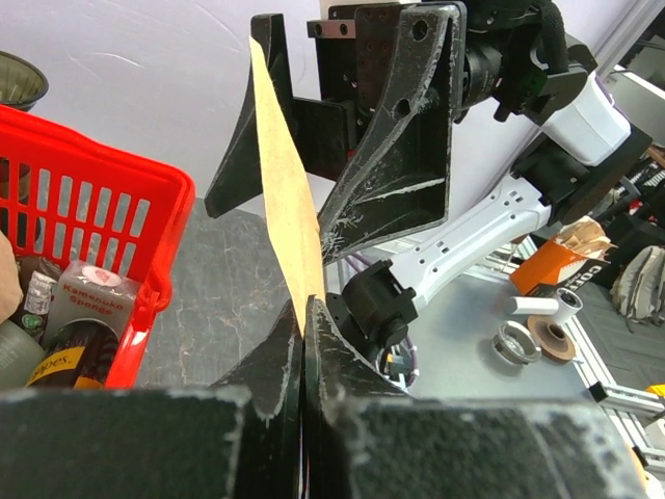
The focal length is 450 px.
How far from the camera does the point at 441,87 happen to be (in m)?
0.202

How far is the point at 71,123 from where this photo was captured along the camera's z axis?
69.4cm

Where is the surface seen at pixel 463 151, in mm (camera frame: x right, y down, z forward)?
(223, -168, 778)

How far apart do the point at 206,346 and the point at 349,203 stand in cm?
40.2

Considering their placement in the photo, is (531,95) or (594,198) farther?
(594,198)

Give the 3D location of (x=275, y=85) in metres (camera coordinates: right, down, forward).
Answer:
(-0.034, -0.098, 0.267)

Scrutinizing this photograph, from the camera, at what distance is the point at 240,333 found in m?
0.580

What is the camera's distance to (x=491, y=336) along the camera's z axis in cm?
79.3

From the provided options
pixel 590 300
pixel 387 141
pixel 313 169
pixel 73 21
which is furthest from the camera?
pixel 590 300

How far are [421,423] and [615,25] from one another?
88.1cm

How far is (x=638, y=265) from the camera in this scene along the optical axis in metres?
2.934

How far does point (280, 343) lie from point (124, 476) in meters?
0.072

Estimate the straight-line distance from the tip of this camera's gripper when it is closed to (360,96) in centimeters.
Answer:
14.1

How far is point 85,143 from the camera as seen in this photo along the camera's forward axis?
350mm

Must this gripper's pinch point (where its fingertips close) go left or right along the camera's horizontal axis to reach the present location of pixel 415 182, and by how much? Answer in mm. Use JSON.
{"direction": "right", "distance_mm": 49}

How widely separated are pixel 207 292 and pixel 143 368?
14.2 cm

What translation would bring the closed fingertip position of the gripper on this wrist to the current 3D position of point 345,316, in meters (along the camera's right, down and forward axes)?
(0.027, 0.078, 0.504)

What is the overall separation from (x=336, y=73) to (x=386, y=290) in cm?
31.4

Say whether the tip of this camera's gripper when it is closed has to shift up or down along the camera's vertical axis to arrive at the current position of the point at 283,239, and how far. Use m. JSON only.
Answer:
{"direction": "up", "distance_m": 0.021}

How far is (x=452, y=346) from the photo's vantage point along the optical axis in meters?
0.733

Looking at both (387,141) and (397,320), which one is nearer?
(387,141)

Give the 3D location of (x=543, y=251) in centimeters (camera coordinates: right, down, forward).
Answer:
(41.1, 0.3, 89.5)

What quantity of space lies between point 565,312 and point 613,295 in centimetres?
254.5

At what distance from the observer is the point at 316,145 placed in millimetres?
285

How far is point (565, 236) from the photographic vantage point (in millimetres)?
873

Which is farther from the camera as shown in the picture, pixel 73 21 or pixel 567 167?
pixel 73 21

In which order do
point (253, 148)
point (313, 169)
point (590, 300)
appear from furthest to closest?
point (590, 300) > point (313, 169) > point (253, 148)
